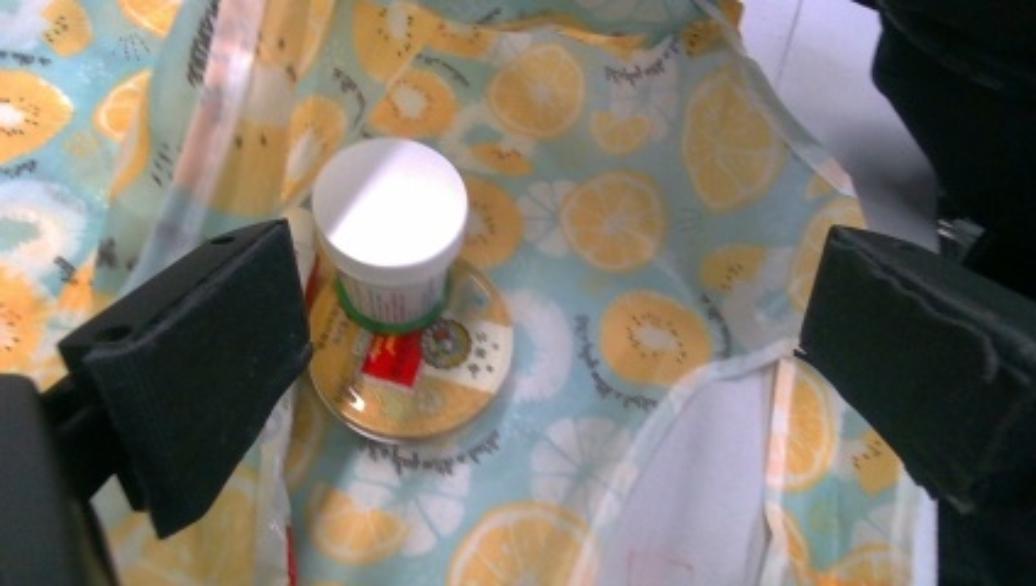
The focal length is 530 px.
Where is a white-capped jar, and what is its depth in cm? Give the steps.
Pixel: (389, 196)
Edge pixels: (321, 236), (463, 236)
Size in pixels = 463 − 321 = 142 px
Real size ≈ 3.6 cm
Depth = focal length × real size / size in pixels = 530 × 3.6 / 142 = 13.4 cm
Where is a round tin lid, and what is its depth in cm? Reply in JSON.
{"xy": [404, 384], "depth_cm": 17.3}
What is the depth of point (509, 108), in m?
0.262
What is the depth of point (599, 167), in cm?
24.8
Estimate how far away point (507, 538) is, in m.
0.179
